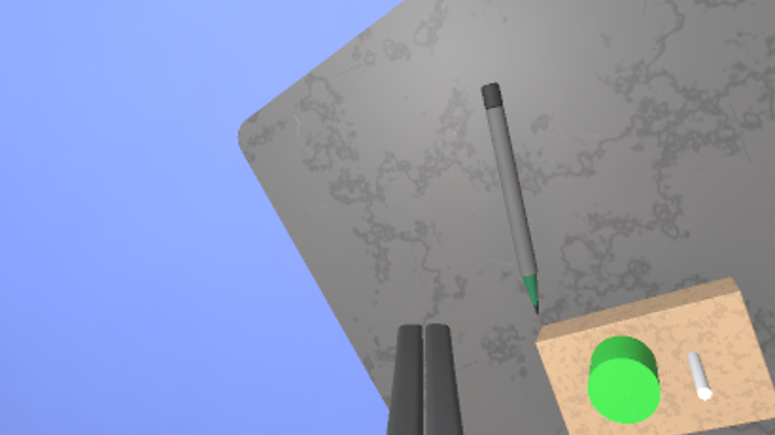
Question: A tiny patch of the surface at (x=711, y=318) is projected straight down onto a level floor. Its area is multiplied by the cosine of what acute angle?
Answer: approximately 0 deg

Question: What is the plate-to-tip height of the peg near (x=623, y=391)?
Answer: approximately 29 mm

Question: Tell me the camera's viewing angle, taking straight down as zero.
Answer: approximately 24 deg

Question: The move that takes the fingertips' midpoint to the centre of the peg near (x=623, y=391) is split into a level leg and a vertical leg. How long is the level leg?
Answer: approximately 84 mm

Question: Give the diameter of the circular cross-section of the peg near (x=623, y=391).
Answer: approximately 31 mm

